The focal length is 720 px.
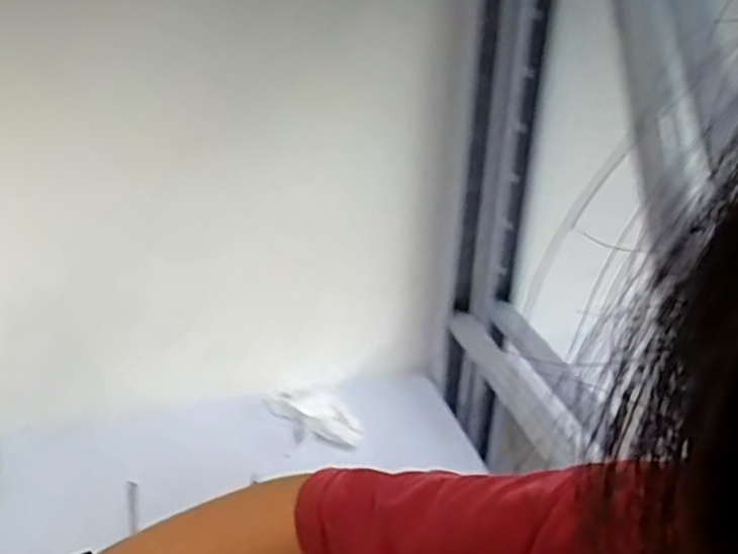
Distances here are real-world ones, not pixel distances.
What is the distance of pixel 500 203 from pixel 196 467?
447 mm

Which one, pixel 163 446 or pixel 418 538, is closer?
pixel 418 538

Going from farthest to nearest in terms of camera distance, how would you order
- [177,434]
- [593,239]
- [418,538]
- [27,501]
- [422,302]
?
[593,239] → [422,302] → [177,434] → [27,501] → [418,538]

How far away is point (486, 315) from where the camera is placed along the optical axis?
873 mm

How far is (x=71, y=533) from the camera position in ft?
2.318

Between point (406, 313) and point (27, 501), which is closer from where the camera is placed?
point (27, 501)

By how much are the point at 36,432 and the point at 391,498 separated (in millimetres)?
477

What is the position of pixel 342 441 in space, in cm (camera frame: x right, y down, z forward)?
(-2.9, 18.0, 79.2)

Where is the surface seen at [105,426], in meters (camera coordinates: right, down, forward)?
(-0.272, 0.154, 0.748)

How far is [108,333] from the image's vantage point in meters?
0.749

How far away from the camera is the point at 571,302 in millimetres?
1065

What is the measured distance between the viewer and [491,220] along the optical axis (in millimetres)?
843

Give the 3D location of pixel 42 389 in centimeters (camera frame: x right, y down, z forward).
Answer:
(-32.6, 11.3, 72.3)

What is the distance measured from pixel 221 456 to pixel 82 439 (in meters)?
0.143

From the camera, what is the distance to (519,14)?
0.733 meters

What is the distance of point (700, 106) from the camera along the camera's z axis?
0.761 meters

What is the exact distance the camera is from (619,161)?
0.855m

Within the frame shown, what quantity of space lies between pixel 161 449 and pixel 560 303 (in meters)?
0.605

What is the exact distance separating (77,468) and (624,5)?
685 mm

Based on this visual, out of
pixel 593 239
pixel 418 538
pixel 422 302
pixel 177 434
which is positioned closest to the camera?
pixel 418 538

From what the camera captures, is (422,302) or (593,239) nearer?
(422,302)

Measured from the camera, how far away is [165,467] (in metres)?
0.762

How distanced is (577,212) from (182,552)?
2.283ft
